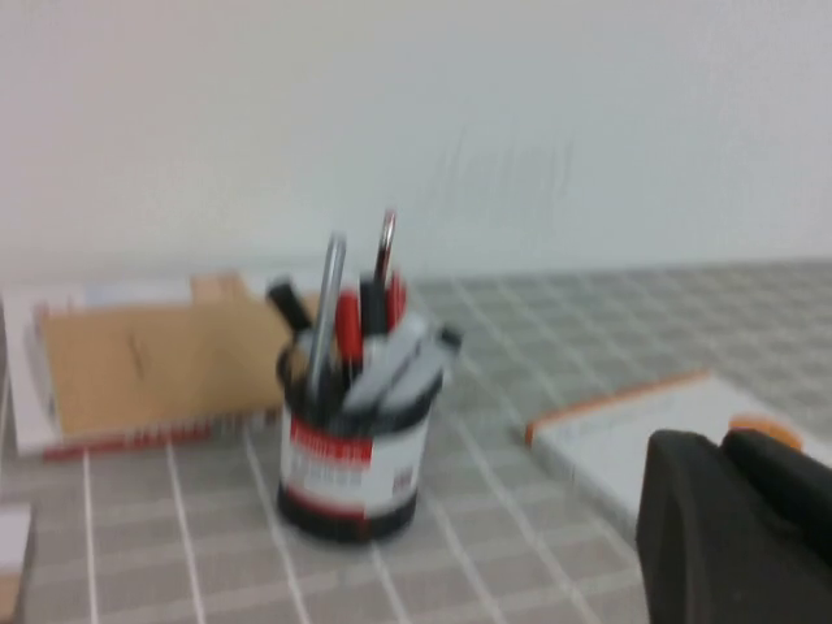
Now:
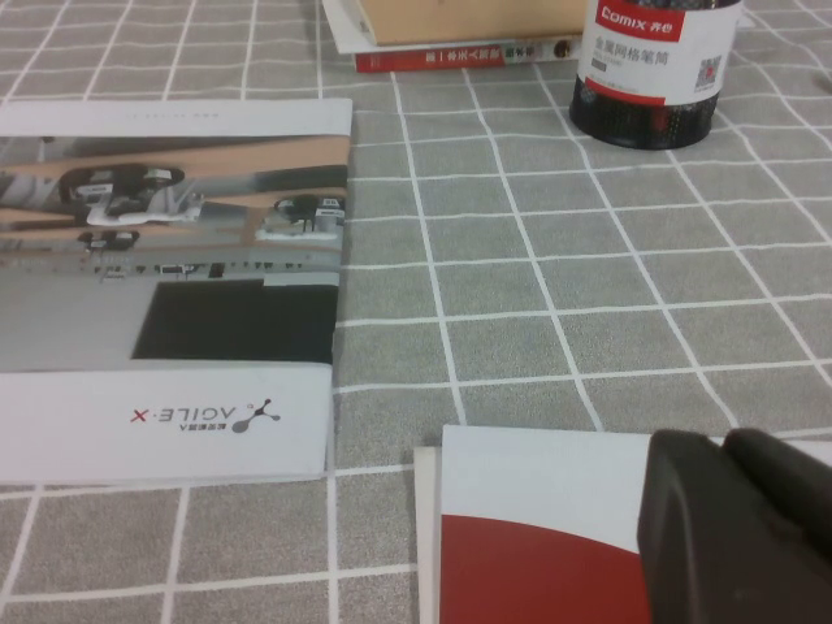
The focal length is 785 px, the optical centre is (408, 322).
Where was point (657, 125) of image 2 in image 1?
[359, 529]
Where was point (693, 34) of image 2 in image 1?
[383, 455]
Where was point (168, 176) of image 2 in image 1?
out of view
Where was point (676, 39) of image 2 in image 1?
[367, 462]
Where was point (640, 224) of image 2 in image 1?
out of view
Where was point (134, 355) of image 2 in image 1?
out of view
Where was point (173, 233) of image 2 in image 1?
out of view
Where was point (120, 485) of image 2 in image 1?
out of view
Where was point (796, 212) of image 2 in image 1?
out of view
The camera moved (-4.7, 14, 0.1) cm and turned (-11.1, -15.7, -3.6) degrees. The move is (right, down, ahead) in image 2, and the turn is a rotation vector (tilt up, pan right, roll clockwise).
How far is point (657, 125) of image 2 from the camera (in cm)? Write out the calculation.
Same point in image 1: (359, 529)
Lens distortion: small
Without the rotation = (359, 529) rotated by (11.1, 15.7, 3.6) degrees = (567, 377)
Parallax in y = 377 - 125 = 252 px
Pixels from centre = 377 - 322 = 55 px
Depth = (focal length * move down - pixels from centre * move ahead) / parallax = (785 * 14 - 55 * 0.1) / 252 = (10990 - 5.5) / 252 = 10984.5 / 252 = 43.6 cm
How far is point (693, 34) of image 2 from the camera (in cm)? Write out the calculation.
Same point in image 1: (383, 455)
Lens distortion: small
Without the rotation = (383, 455) rotated by (11.1, 15.7, 3.6) degrees = (598, 307)
Parallax in y = 307 - 34 = 273 px
Pixels from centre = 307 - 322 = -15 px
Depth = (focal length * move down - pixels from centre * move ahead) / parallax = (785 * 14 - (-15) * 0.1) / 273 = (10990 - (-1.5)) / 273 = 10991.5 / 273 = 40.3 cm
